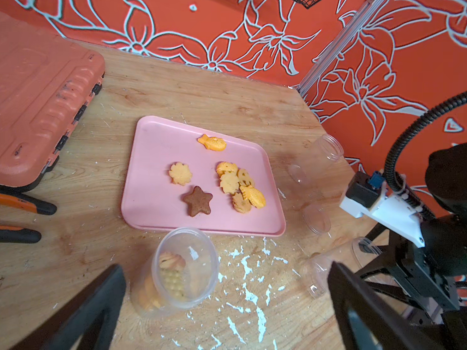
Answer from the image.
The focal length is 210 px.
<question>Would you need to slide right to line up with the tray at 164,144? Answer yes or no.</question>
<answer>no</answer>
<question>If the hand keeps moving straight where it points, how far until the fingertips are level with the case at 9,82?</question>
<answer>9.4 inches</answer>
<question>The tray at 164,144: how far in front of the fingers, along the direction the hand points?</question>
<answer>12.7 inches</answer>
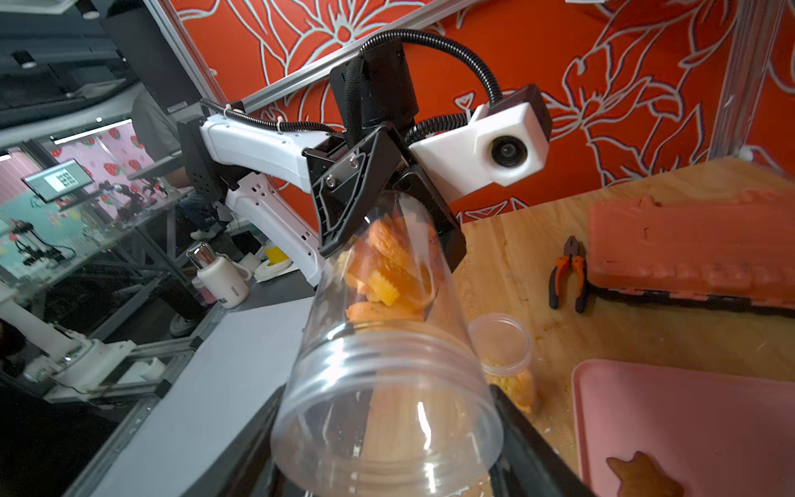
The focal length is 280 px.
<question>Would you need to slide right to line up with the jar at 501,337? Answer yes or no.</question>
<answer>yes</answer>
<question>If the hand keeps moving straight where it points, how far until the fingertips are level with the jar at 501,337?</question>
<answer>6.5 inches</answer>
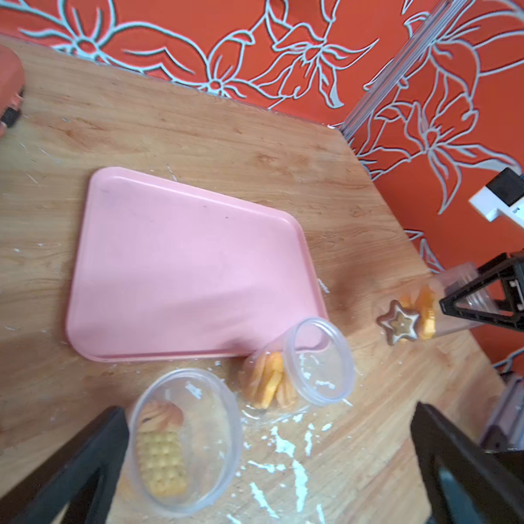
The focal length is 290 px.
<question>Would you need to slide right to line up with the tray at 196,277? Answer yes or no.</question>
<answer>no</answer>
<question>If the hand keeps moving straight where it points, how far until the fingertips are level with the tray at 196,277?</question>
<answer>9.4 inches</answer>
